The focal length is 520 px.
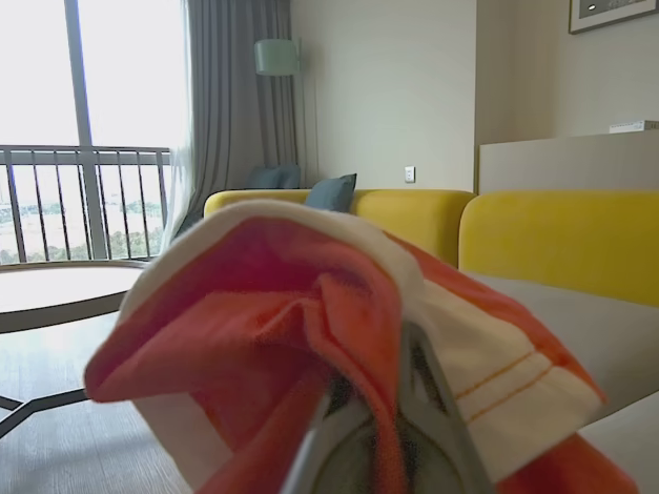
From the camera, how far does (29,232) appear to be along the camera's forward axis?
10.771 ft

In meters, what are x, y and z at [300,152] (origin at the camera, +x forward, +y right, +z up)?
(3.737, -0.203, 0.666)

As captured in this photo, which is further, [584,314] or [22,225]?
[22,225]

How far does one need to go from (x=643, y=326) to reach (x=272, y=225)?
1216mm

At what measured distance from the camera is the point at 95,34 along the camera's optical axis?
10.978 feet

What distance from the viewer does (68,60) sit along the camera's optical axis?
329.0cm

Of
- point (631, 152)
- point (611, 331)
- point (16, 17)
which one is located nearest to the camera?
point (611, 331)

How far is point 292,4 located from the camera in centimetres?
363.3

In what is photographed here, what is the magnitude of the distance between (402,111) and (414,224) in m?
0.801

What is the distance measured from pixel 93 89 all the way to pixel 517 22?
99.48 inches

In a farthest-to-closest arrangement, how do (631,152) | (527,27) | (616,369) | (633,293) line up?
(527,27) → (631,152) → (633,293) → (616,369)

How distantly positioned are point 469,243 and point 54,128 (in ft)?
8.622

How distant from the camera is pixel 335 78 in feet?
10.692

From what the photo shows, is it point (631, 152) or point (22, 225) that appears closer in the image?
point (631, 152)

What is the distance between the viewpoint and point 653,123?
5.746ft

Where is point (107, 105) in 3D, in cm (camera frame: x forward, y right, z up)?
(341.9, -135.8, 87.2)

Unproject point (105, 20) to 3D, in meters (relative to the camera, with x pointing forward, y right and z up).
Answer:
(3.364, -1.345, 1.374)

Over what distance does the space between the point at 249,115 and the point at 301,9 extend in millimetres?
780

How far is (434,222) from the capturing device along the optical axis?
6.841 ft

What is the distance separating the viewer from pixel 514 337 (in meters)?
0.105

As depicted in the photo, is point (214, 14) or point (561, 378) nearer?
point (561, 378)

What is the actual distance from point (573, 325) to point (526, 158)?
1.110m

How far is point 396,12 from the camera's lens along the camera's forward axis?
8.780 ft
